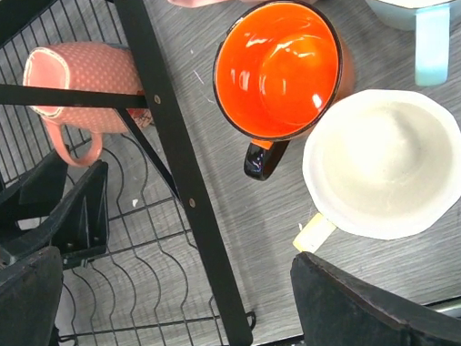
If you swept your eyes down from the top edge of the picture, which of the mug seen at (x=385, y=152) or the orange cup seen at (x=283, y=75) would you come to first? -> the orange cup
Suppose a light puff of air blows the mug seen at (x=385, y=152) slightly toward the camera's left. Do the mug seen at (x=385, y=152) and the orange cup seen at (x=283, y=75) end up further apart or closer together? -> closer together
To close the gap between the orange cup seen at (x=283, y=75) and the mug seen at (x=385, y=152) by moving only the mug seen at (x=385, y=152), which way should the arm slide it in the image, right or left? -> left
